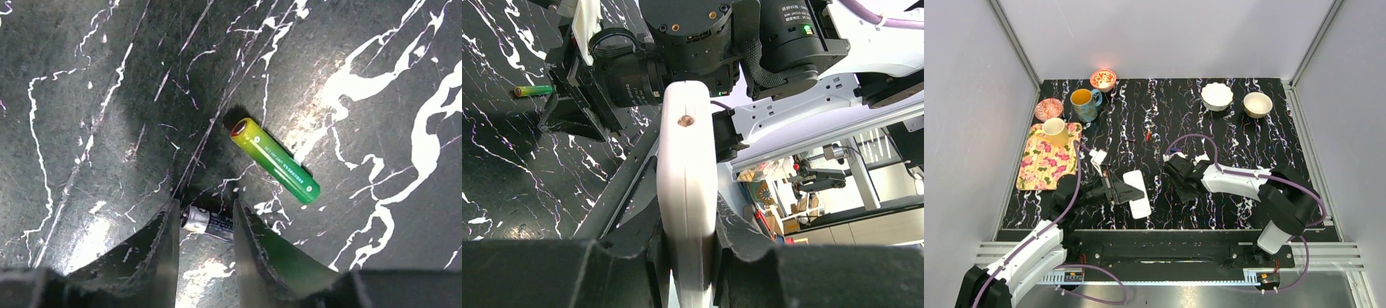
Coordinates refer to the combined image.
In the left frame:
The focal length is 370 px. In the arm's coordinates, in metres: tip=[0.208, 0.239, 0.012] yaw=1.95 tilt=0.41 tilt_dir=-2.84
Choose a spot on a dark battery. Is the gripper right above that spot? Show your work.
Dark battery: at (211, 222)
Spot straight below the gripper: (207, 202)
Error right in the picture: about 0.001 m
Error up in the picture: about -0.009 m
Picture right, in the arm's axes = (cos(yaw), sin(yaw)) = (cos(1.95), sin(1.95)) = (-0.370, 0.929)
Picture up, in the arm's axes = (-sin(yaw), cos(yaw)) = (-0.929, -0.370)
Move = error right * picture right + error up * picture up = 0.001 * (-0.370, 0.929) + (-0.009) * (-0.929, -0.370) = (0.008, 0.004) m
New position = tip + move = (0.208, 0.239) + (0.008, 0.004) = (0.216, 0.243) m
Distance to move = sqrt(0.008^2 + 0.004^2) = 0.009 m
Lined up (within 0.02 m)? 0.009 < 0.02, so yes
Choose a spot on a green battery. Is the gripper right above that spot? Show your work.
Green battery: at (275, 160)
Spot straight below the gripper: (207, 202)
Error right in the picture: about 0.024 m
Error up in the picture: about 0.024 m
Picture right, in the arm's axes = (cos(yaw), sin(yaw)) = (cos(1.95), sin(1.95)) = (-0.370, 0.929)
Picture up, in the arm's axes = (-sin(yaw), cos(yaw)) = (-0.929, -0.370)
Move = error right * picture right + error up * picture up = 0.024 * (-0.370, 0.929) + 0.024 * (-0.929, -0.370) = (-0.031, 0.013) m
New position = tip + move = (0.208, 0.239) + (-0.031, 0.013) = (0.177, 0.252) m
Distance to move = sqrt((-0.031)^2 + 0.013^2) = 0.034 m
Lined up (within 0.02 m)? 0.034 >= 0.02, so no
